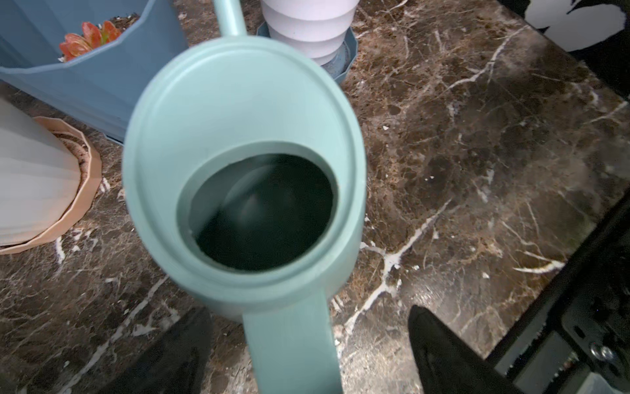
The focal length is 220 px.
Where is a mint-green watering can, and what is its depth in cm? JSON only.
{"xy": [261, 104], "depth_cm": 8.0}
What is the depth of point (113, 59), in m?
0.146
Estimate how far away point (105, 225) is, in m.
0.226
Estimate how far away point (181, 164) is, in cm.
7.4
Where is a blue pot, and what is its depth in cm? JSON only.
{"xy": [93, 86], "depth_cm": 15.1}
